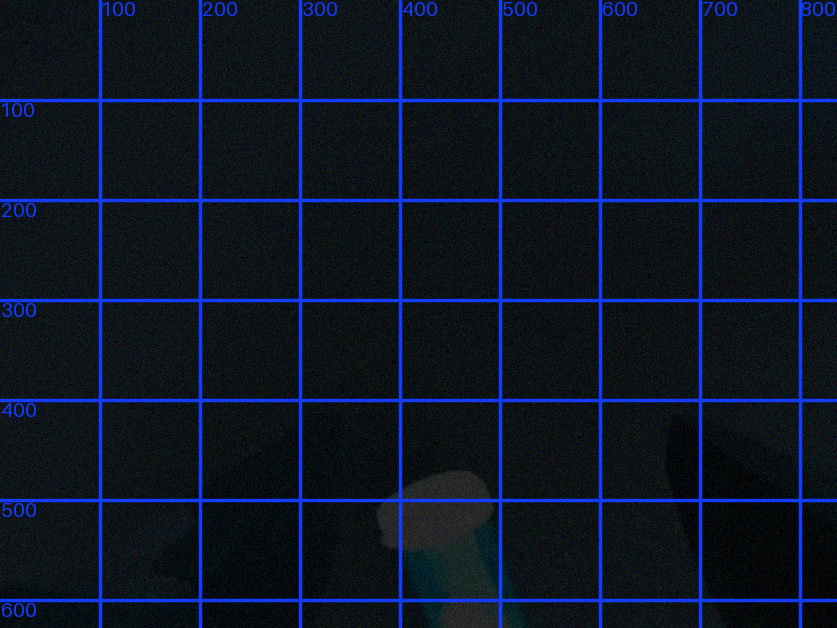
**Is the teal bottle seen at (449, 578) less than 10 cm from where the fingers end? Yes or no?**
Yes.

